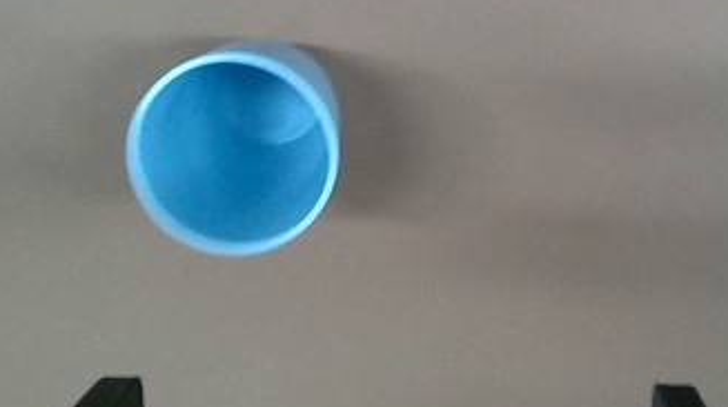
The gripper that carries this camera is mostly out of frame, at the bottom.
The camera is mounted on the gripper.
Which way is the light-blue cup from the fingertips, left or right, and how far (centimeters)? Answer in JSON. Use signs: + is right.
Answer:
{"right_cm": -9.9}
As viewed from the wrist camera, by how much is the light-blue cup above or below the gripper's line (centimeters)? Answer in JSON. Count down as positive.
Answer:
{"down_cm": -0.2}
How much approach distance remains between the fingertips and the light-blue cup (centimeters)? Answer in JSON.
Answer:
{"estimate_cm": 25.7}
